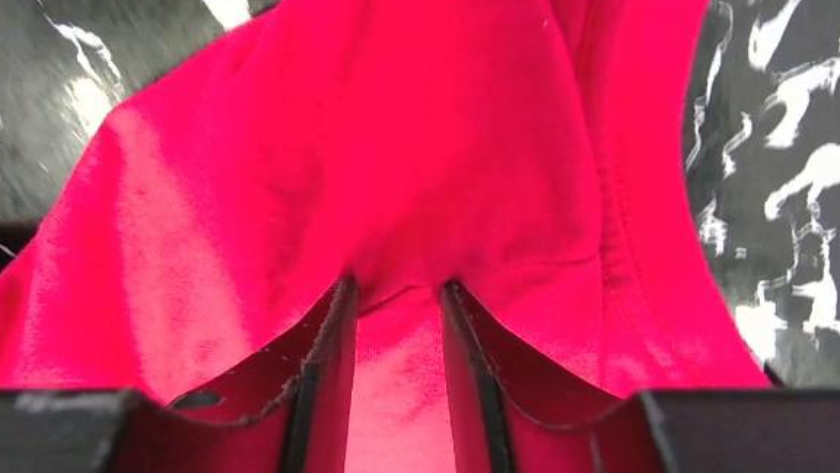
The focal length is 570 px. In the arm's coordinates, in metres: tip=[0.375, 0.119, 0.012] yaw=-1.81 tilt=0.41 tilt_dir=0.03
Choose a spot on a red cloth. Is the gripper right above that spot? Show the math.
Red cloth: pixel (454, 102)
Going straight down, the gripper lands at: (397, 293)
Error right in the picture ≈ 0.014 m
Error up in the picture ≈ 0.053 m
Picture right, in the arm's axes = (cos(yaw), sin(yaw)) = (cos(-1.81), sin(-1.81)) = (-0.237, -0.972)
Picture up, in the arm's axes = (-sin(yaw), cos(yaw)) = (0.972, -0.237)
Move = error right × picture right + error up × picture up = 0.014 × (-0.237, -0.972) + 0.053 × (0.972, -0.237) = (0.048, -0.026) m
Target = tip + move = (0.375, 0.119) + (0.048, -0.026) = (0.423, 0.093) m
Length of the move = √(0.048² + (-0.026)²) = 0.055 m
Lined up (within 0.02 m)? 0.055 ≥ 0.02, so no
